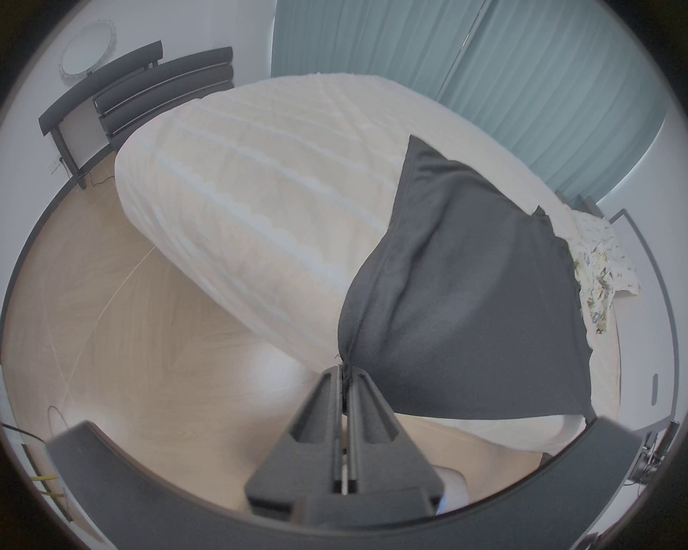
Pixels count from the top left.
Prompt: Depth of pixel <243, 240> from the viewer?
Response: 16.2 centimeters

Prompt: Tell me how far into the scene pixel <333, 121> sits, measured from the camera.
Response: 29.8 centimeters

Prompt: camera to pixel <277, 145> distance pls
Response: 22.6 centimeters

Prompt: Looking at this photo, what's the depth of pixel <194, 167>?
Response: 17.8 centimeters

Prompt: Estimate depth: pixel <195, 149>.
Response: 19.2 centimeters

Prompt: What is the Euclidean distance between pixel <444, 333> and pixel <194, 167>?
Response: 34.6 centimeters

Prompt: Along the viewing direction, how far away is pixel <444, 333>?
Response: 15.9 centimeters

